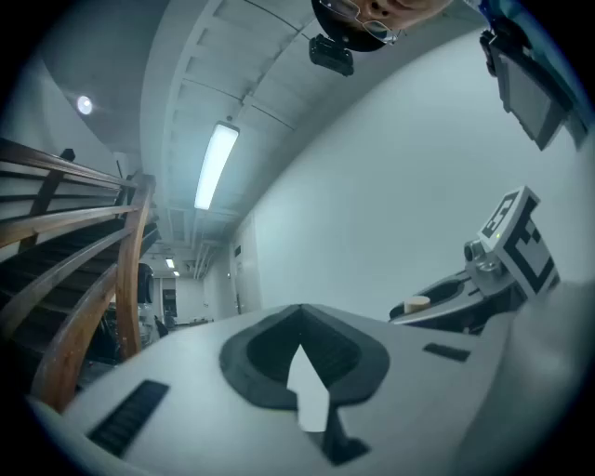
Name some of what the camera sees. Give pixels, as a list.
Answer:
- cap [416, 304]

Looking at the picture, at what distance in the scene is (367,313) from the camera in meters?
0.511

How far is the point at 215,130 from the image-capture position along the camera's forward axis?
75.2 centimetres
